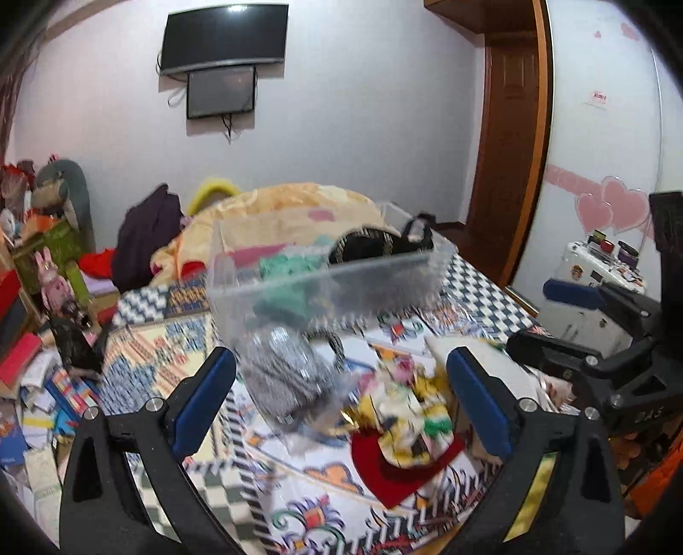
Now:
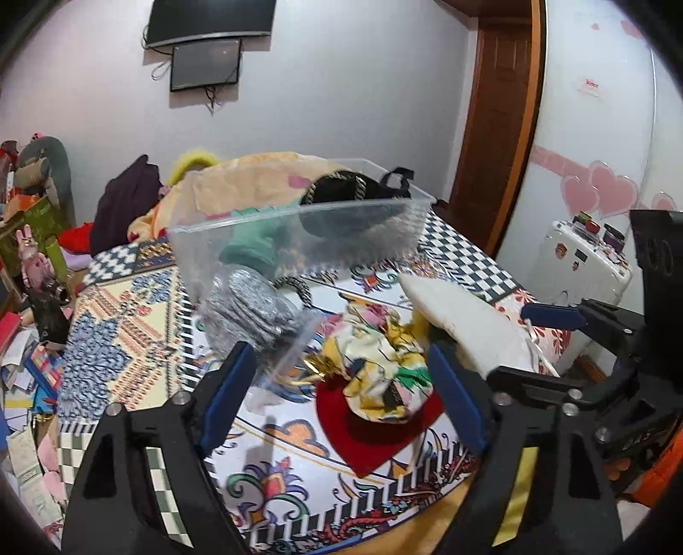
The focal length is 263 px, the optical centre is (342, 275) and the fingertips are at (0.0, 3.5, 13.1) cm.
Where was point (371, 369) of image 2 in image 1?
[402, 424]
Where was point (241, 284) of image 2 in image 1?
[281, 346]
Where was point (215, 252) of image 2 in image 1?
[249, 305]
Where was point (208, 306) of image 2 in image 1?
[248, 361]
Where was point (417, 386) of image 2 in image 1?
[440, 434]
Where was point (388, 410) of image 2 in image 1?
[415, 456]
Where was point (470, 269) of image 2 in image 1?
[489, 310]
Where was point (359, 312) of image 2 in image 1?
[390, 370]
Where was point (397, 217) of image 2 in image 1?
[421, 267]
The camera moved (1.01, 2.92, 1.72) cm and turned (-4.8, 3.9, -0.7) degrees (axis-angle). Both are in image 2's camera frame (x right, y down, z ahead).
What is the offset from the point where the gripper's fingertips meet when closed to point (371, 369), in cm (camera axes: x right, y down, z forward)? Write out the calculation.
Same point in image 1: (402, 424)
Lens distortion: too large to triangulate
Estimated depth ~ 12.6 cm
Right of the camera ~ 1.5 cm
Down from the camera ~ 4.7 cm
From the fingertips = (right, down, depth) - fingertips = (1.5, 4.7, 12.6) - (0.0, 3.5, 13.1) = (1.5, 1.2, -0.5) cm
Between the fingers? maybe
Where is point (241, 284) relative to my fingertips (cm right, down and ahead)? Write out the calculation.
Same point in image 1: (281, 346)
Lens distortion: small
With the camera's turn undone = (281, 346) rotated by (4.8, -3.9, 0.7) degrees = (262, 323)
Disparity in y = 323 - 284 = 39 px
Pixels from centre = 323 - 275 = 48 px
Depth = (focal length * move down - pixels from centre * move ahead) / disparity = (263 * 2.92 - 48 * 1.72) / 39 = (767.96 - 82.56) / 39 = 685.4 / 39 = 17.6 cm
Right of the camera ~ -7.1 cm
Down from the camera ~ 0.6 cm
From the fingertips = (right, down, depth) - fingertips = (-7.1, 0.6, 17.6) - (0.0, 3.5, 13.1) = (-7.1, -2.9, 4.5) cm
Between the fingers? no
